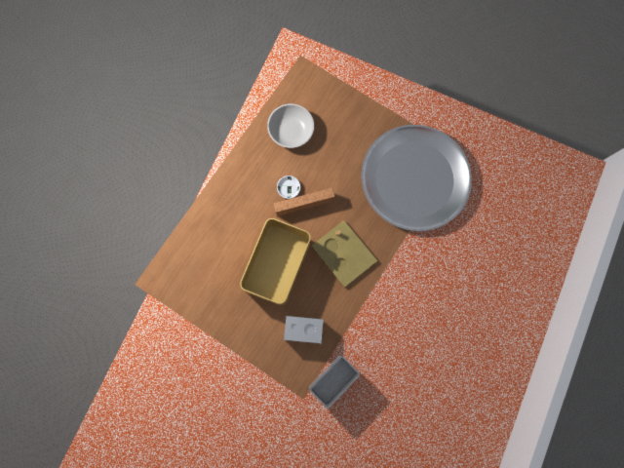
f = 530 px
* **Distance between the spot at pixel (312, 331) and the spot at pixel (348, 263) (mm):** 161 millimetres
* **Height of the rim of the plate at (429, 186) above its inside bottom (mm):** 17 millimetres
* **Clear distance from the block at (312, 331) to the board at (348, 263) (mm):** 81 millimetres
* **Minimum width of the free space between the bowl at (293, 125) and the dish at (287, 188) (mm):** 60 millimetres
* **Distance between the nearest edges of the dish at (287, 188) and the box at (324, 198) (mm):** 8 millimetres
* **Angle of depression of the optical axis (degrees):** 79 degrees
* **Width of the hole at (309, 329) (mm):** 24 millimetres
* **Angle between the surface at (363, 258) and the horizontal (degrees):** 0 degrees
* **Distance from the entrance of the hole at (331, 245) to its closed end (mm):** 4 millimetres
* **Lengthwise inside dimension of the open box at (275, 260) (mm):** 151 millimetres
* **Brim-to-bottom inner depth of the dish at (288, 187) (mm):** 9 millimetres
